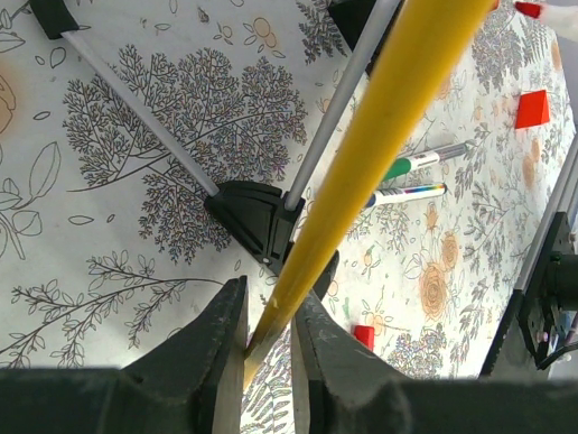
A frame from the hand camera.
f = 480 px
Relative to the camera, pixel [325, 299] sits at a depth of 265 millimetres.
Of pixel [28, 298] and pixel [561, 85], the camera is farther from pixel [561, 85].
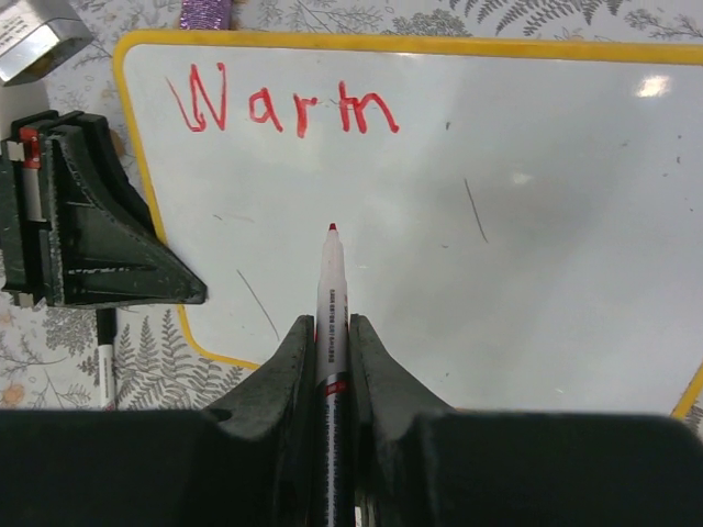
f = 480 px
Relative to the camera, pixel [448, 181] sits at a depth of 213 millimetres.
Of pixel [609, 392] and pixel [163, 235], the camera is farther from pixel [163, 235].
